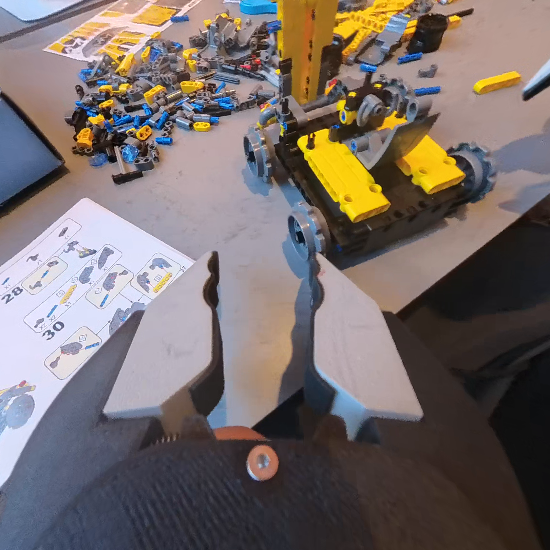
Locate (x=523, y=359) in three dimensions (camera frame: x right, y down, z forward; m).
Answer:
(0.175, 0.060, 0.193)

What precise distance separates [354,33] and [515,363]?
353mm

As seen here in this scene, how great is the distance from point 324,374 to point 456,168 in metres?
0.159

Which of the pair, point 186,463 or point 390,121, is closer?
point 186,463

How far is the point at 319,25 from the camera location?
179mm

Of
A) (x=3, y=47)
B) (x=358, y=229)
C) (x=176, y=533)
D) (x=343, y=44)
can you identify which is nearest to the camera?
(x=176, y=533)

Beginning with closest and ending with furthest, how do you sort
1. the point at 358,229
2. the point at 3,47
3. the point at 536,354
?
the point at 358,229 < the point at 536,354 < the point at 3,47

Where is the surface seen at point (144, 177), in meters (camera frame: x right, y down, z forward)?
(-0.112, -0.083, 0.222)

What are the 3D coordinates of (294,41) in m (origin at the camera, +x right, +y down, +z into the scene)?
(0.013, -0.159, 0.183)

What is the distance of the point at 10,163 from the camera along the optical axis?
7.65 inches

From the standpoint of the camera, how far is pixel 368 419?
6.2 centimetres

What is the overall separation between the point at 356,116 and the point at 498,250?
21.9cm

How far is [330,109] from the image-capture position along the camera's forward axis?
0.196 m

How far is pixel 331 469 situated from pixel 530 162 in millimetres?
268

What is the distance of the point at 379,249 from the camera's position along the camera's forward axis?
0.179m

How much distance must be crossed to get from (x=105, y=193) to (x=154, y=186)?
41 millimetres

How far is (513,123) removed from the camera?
22.8 cm

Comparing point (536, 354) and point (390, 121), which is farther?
point (536, 354)

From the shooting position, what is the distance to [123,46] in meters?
0.328

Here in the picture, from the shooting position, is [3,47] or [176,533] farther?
[3,47]

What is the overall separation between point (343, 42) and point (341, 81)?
93 mm

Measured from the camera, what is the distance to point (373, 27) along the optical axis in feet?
0.974

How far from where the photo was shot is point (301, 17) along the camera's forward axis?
0.172 metres
